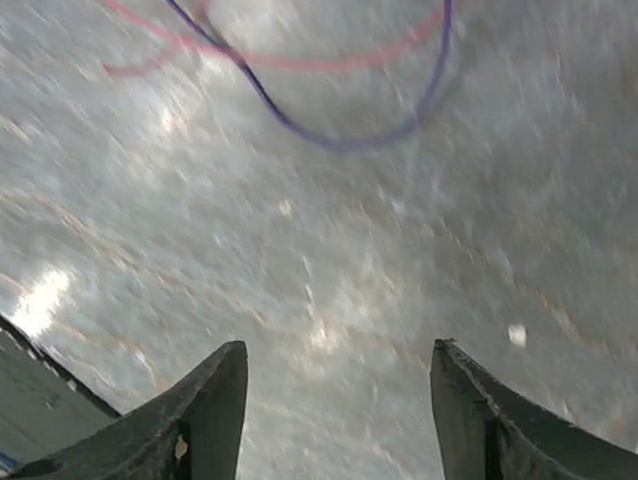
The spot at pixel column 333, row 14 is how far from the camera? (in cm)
19 centimeters from the camera.
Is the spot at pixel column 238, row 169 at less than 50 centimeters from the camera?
yes
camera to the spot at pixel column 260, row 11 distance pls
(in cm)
About 20 centimeters from the camera.
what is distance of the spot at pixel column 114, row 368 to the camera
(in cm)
The camera is 25 centimeters from the spot at pixel column 114, row 368.
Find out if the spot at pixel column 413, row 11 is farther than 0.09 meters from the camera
yes
